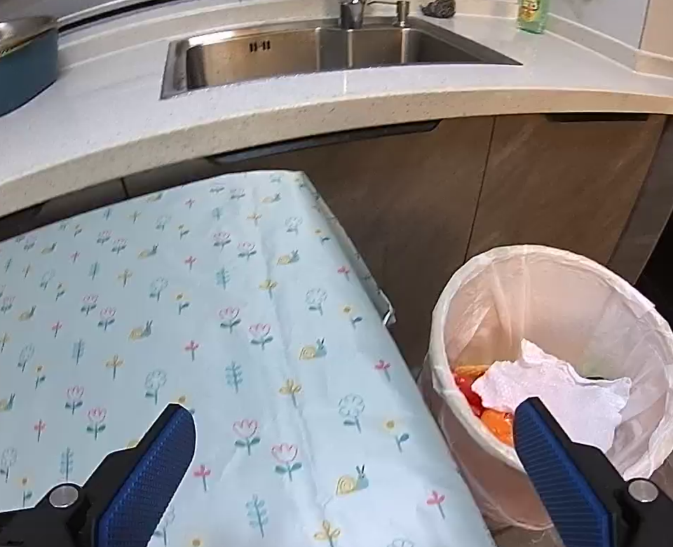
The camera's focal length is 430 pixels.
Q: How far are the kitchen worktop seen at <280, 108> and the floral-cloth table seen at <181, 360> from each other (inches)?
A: Around 11.7 inches.
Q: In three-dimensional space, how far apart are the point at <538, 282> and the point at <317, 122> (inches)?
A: approx 11.9 inches
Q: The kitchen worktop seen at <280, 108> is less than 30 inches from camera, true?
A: Yes
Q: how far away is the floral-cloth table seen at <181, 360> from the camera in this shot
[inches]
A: Looks like 11.4 inches.
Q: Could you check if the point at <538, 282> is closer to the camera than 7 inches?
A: No
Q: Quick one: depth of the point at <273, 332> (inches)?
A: 12.1 inches or so.
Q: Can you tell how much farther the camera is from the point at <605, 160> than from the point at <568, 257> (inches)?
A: 12.3 inches farther.
